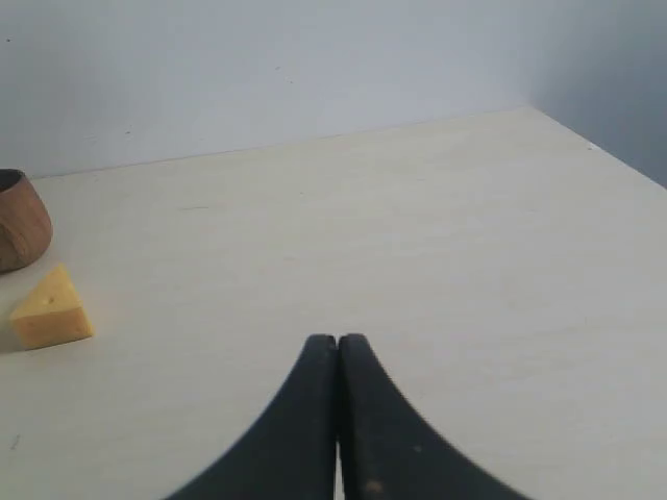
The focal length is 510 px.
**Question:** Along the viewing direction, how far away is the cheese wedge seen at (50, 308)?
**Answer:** 0.374 metres

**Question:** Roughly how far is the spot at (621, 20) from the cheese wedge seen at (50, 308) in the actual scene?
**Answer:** 0.744 metres

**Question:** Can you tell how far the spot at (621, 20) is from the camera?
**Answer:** 0.687 metres

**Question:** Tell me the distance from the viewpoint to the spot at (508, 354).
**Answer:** 0.347 metres

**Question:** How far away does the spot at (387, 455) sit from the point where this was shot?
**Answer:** 0.071 metres

